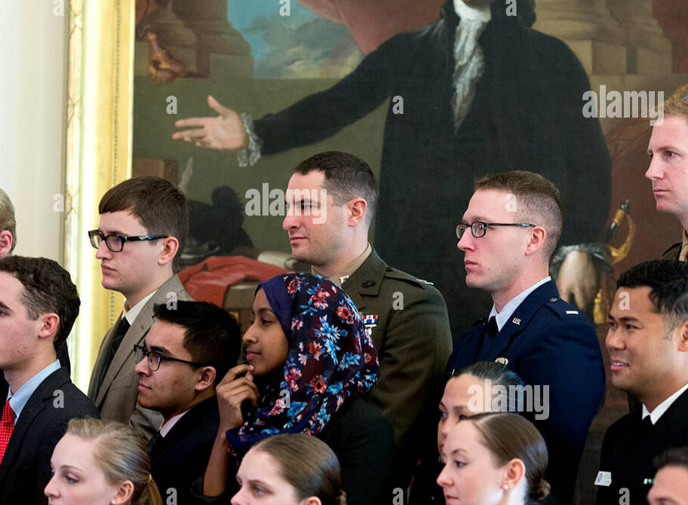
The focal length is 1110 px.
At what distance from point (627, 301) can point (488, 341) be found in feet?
1.97

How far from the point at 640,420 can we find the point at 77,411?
1.84m

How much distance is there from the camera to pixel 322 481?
3.33 m

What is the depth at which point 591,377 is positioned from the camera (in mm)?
3792

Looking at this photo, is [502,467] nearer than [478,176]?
Yes

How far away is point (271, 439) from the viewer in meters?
3.39

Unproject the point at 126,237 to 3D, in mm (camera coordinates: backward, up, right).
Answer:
(-4405, 62, -871)

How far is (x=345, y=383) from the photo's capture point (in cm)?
365

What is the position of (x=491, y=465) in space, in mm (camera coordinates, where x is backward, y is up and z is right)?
(-3243, -616, 425)

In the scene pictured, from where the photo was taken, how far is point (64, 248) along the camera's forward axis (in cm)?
660

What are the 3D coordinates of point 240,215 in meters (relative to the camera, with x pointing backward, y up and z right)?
(-6.53, 0.22, -0.61)

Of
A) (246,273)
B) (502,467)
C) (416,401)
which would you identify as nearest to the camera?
(502,467)

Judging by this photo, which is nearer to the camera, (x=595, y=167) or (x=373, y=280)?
(x=373, y=280)

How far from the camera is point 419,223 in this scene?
650 centimetres

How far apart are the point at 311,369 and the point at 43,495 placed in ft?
3.15

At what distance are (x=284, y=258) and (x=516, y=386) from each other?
3004mm

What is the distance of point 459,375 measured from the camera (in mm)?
3678

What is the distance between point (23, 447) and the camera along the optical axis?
3.64m

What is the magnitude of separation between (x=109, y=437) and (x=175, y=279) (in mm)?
1069

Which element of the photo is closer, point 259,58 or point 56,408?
point 56,408

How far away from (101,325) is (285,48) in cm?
199

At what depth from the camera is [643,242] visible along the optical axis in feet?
21.2

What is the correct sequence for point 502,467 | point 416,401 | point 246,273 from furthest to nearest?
point 246,273 → point 416,401 → point 502,467
